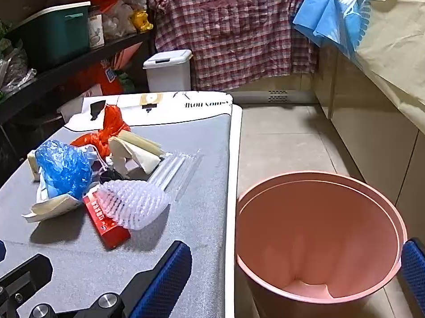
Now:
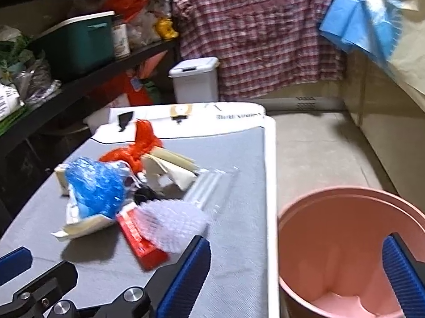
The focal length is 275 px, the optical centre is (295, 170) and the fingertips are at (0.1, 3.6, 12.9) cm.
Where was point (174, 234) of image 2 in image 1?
[135, 212]
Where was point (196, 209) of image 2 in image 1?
[158, 190]
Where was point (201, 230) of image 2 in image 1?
[162, 209]
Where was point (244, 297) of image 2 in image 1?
[199, 273]
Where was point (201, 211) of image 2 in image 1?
[163, 192]
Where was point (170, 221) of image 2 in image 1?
[131, 199]
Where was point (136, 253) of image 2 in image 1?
[99, 232]
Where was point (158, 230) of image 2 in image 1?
[120, 209]
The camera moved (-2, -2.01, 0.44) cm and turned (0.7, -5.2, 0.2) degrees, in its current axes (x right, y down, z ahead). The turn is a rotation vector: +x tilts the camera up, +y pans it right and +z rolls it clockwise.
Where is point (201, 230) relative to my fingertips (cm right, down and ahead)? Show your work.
Same point in image 1: (162, 209)
Lens distortion: noticeable, but triangulation still works here
Without the rotation = (162, 209) rotated by (-0.7, 5.2, -0.2) degrees = (192, 211)
Disparity in y = 211 - 230 = -19 px
Pixels from centre = 211 - 170 = 41 px
Depth = (focal length * move down - pixels from centre * move ahead) / disparity = (275 * (-2.01) - 41 * 0.44) / (-19) = (-552.75 - 18.04) / (-19) = -570.79 / (-19) = 30.0 cm
Right of the camera ~ -10.9 cm
Down from the camera ~ 7.0 cm
From the fingertips = (right, down, depth) - fingertips = (-10.9, 7.0, 30.0) - (0.1, 3.6, 12.9) = (-11.0, 3.4, 17.1) cm
If I closed now, would that point be between the fingertips? no
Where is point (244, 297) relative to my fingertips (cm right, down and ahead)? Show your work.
Same point in image 1: (199, 273)
Lens distortion: too large to triangulate
Depth ~ 23.9 cm
Right of the camera ~ -4.9 cm
Down from the camera ~ 12.2 cm
From the fingertips = (right, down, depth) - fingertips = (-4.9, 12.2, 23.9) - (0.1, 3.6, 12.9) = (-5.0, 8.6, 11.0) cm
If I closed now, would that point be between the fingertips? no
